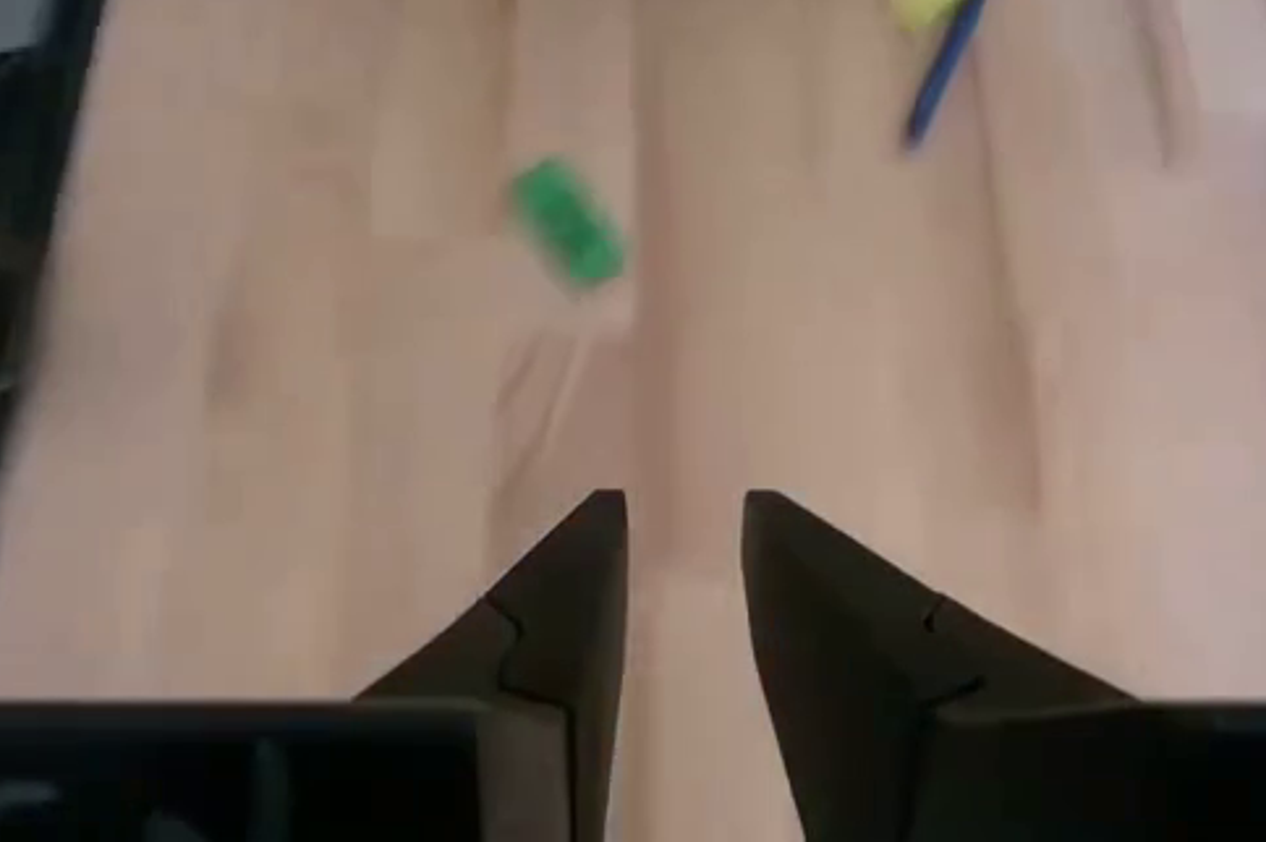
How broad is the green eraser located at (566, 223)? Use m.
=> My estimate is 0.025 m.
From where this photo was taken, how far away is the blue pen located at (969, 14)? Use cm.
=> 33.8 cm from the camera.
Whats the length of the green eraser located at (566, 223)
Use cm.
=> About 4.9 cm, I think.
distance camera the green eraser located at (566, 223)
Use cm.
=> Around 29.4 cm.
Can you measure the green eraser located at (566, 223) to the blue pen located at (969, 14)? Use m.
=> 0.189 m or so.
